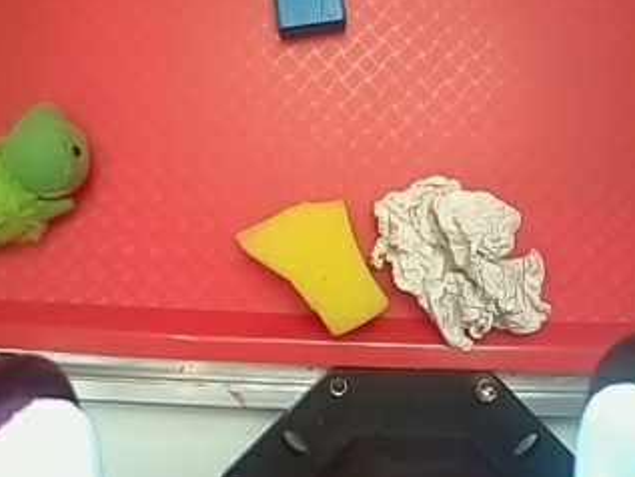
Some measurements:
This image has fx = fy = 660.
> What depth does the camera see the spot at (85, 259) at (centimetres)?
30.5
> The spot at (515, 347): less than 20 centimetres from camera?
no
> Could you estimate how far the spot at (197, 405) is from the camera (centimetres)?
30.2
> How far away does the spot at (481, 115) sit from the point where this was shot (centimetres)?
30.2
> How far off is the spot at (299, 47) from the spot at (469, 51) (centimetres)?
8.0
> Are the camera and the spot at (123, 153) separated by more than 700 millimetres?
no
